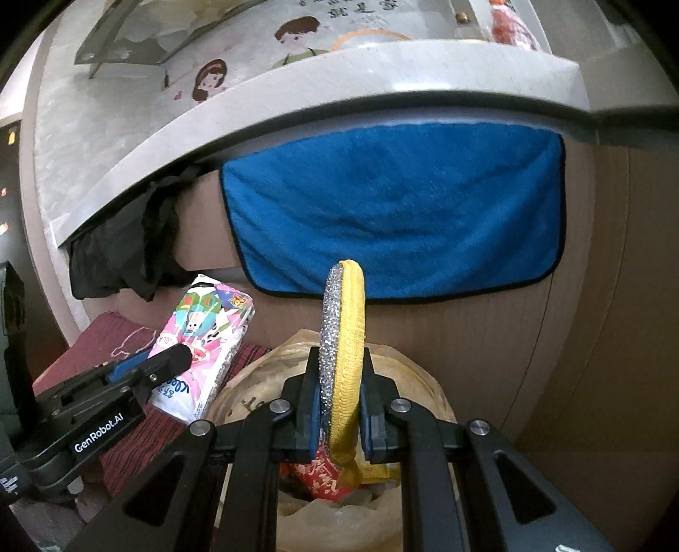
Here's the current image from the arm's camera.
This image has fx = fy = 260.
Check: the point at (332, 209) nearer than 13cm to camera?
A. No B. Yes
A.
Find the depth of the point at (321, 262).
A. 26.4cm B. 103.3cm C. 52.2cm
A.
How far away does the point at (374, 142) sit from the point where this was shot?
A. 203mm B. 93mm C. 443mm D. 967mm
A.
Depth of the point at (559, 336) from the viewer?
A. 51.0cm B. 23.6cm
B.
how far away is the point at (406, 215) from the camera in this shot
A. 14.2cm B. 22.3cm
B.
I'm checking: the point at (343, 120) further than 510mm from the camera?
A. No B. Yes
A.
